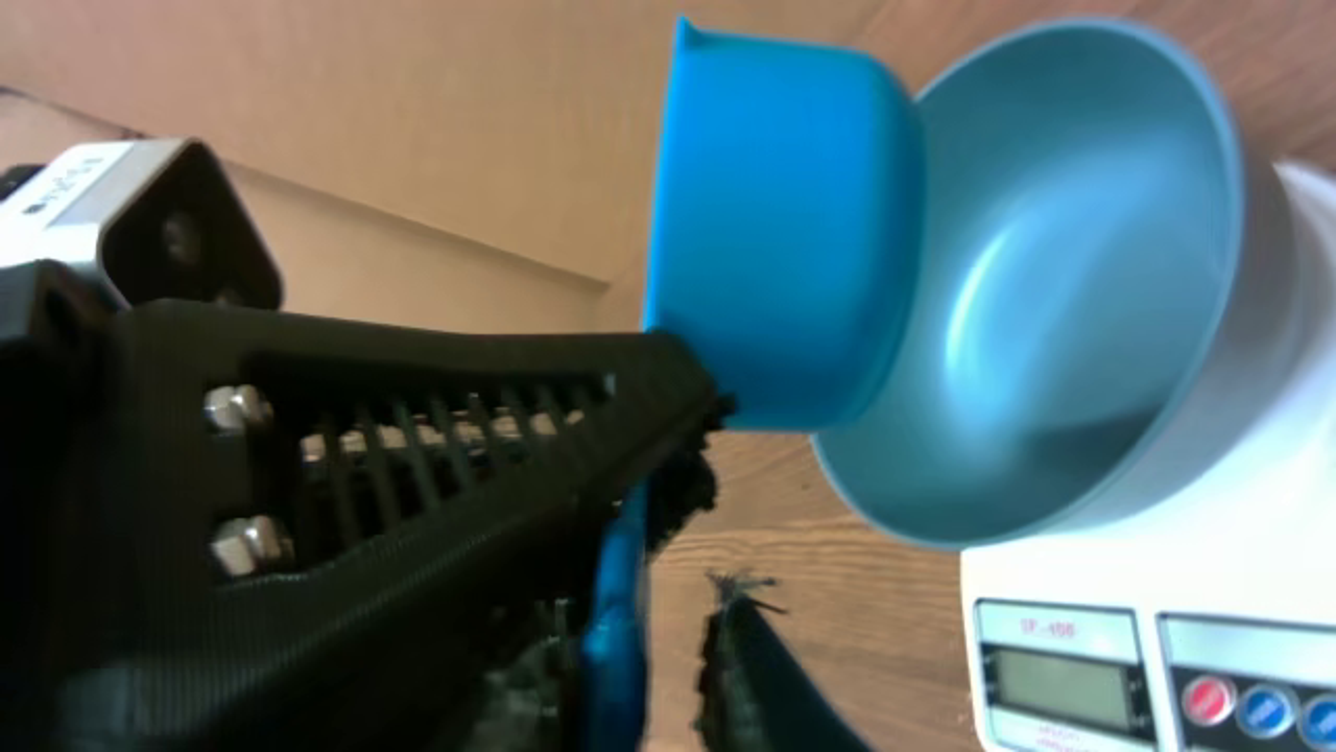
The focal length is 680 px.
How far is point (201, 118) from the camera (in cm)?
67.7
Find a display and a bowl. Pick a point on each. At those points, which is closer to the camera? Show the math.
Display: at (1069, 688), depth ≈ 23.8 cm
Bowl: at (785, 232), depth ≈ 10.3 cm
Comparison: 10.3 < 23.8
Answer: bowl
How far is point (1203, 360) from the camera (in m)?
0.147
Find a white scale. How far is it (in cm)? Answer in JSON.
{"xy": [1153, 619], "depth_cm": 21.6}
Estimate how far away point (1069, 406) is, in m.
0.245
